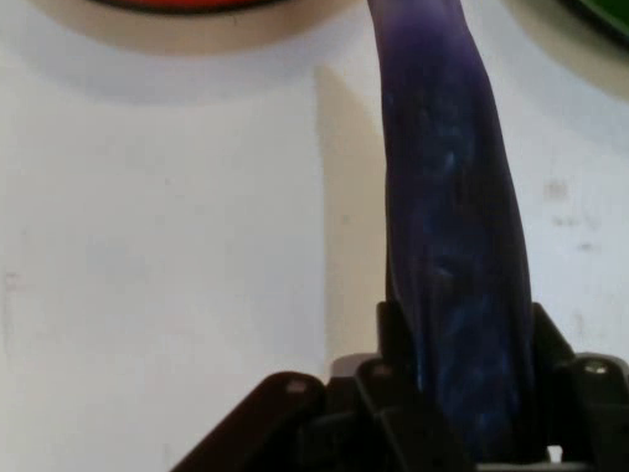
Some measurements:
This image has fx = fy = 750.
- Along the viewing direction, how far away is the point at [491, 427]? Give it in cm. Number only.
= 15.5
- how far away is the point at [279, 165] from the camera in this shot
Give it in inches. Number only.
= 12.9
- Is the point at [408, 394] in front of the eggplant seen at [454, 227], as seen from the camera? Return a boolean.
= true
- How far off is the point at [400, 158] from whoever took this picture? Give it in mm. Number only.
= 174
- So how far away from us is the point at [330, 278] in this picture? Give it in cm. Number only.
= 31.6
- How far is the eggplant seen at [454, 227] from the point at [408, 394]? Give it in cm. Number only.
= 5.2
